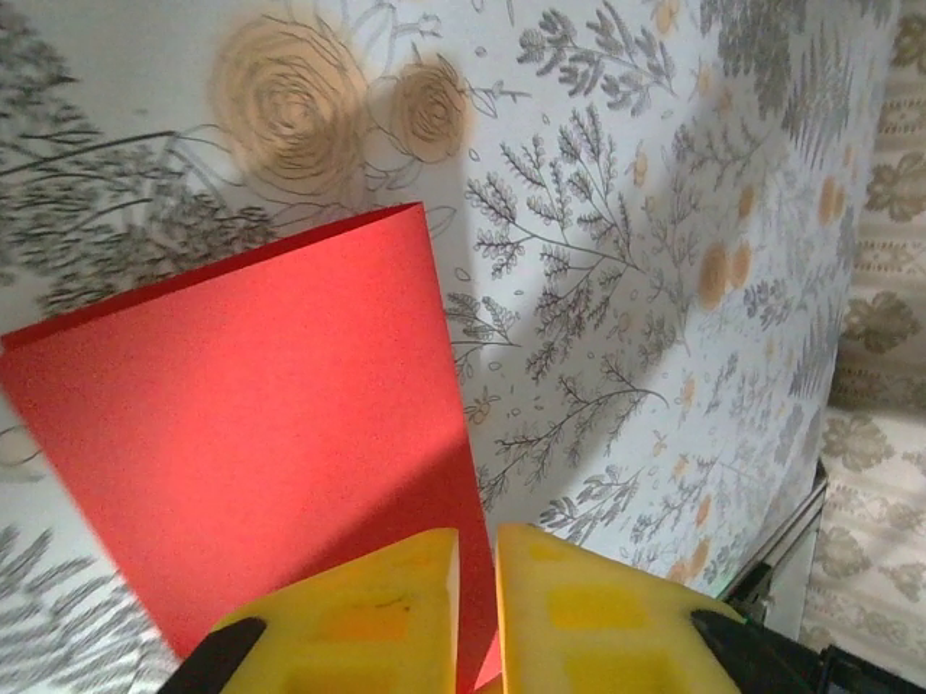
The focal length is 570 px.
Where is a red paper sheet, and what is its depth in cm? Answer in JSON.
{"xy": [249, 418], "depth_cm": 11.4}
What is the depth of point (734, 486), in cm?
41.7
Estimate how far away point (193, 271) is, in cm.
11.9
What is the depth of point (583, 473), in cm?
25.7
